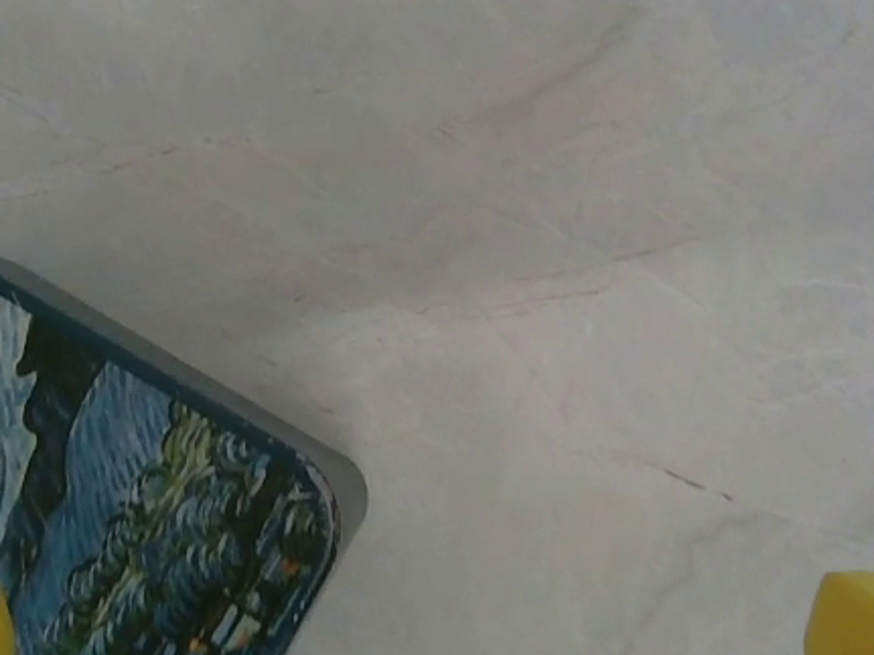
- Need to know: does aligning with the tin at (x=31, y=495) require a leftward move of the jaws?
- yes
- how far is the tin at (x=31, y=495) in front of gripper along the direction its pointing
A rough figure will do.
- 4 cm.
